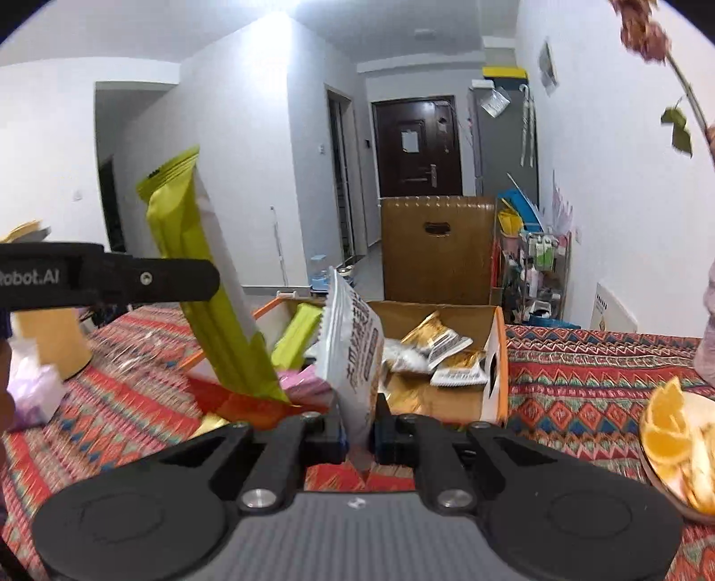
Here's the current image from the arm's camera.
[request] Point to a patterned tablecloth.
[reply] (x=595, y=380)
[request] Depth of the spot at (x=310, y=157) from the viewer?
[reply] 272 cm.
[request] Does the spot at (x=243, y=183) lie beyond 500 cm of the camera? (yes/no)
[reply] No.
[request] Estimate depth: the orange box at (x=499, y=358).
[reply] 30 cm.
